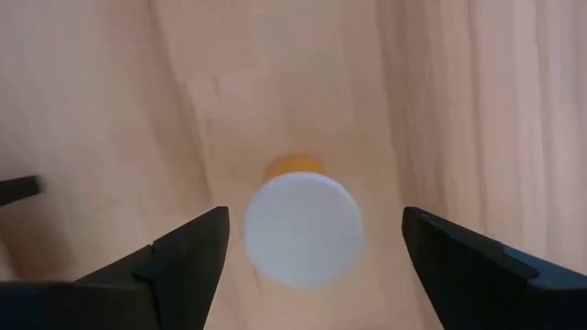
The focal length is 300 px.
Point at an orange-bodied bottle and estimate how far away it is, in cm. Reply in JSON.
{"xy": [303, 225], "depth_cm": 10.9}
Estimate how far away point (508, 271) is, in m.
0.061
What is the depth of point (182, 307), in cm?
7.1
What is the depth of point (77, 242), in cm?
17.9
